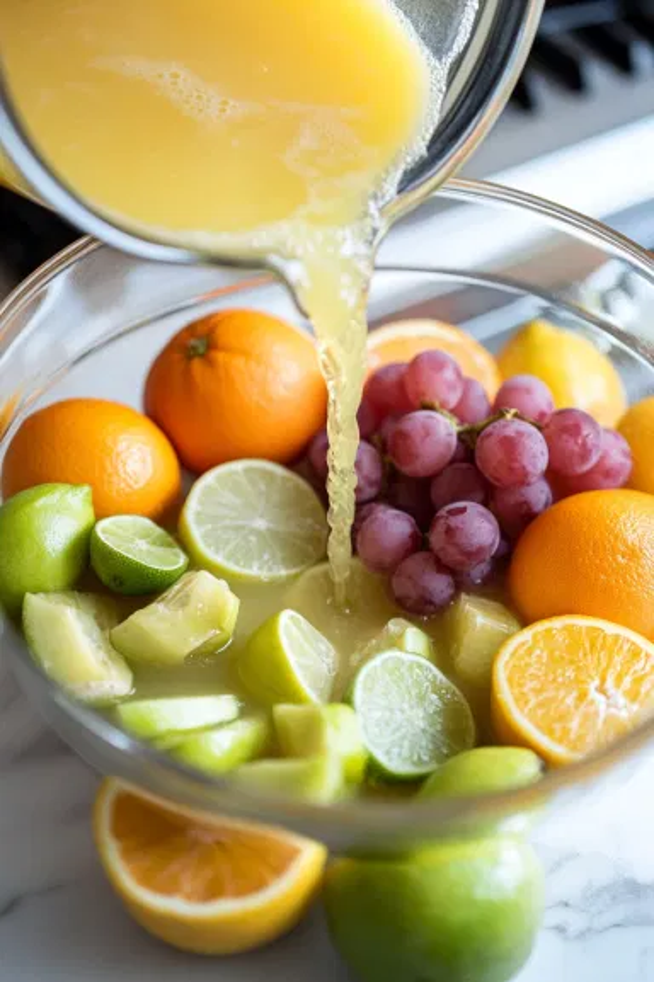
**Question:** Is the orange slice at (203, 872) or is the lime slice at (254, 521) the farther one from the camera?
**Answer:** lime slice

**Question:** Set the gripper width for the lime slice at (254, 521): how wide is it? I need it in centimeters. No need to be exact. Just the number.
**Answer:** 6

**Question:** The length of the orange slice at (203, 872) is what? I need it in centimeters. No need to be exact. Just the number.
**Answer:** 7

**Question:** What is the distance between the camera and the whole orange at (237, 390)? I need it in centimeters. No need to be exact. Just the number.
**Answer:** 73

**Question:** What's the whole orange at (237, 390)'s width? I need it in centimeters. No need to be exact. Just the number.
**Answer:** 7

